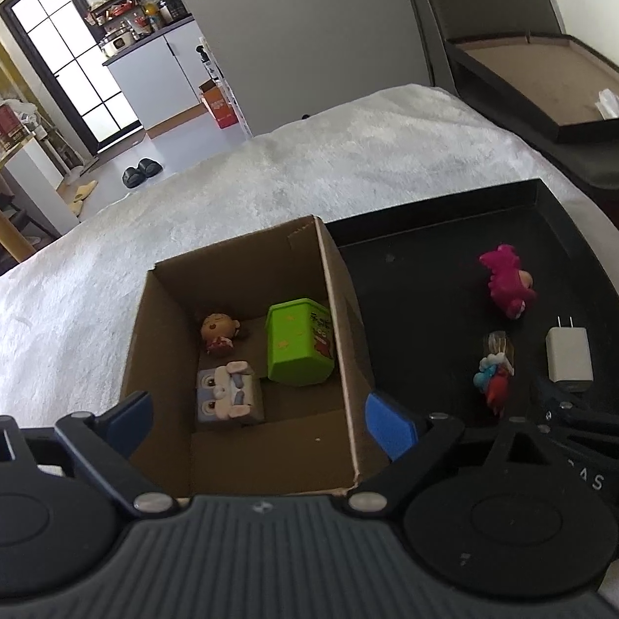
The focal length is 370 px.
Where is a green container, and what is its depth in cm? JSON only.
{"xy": [298, 341], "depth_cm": 25.5}
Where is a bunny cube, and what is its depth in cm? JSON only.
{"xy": [227, 393], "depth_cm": 26.6}
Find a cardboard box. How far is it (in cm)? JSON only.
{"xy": [331, 284], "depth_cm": 22.1}
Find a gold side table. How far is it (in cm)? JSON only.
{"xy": [0, 225], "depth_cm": 94.5}
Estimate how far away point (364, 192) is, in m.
0.43
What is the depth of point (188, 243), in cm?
52.0
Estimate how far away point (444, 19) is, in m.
0.51
